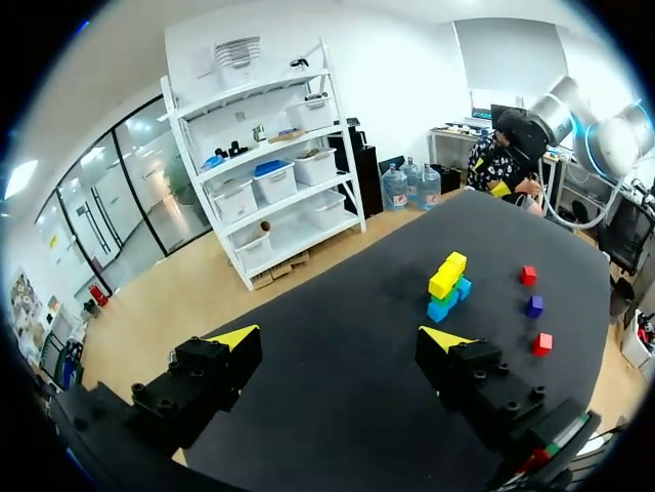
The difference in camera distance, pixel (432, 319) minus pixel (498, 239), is -0.12 m.
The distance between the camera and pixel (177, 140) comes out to 0.89 m.
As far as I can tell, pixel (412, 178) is 1.94 m from the camera.
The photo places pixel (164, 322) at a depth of 1.42 m.
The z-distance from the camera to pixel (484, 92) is 1.85 m.
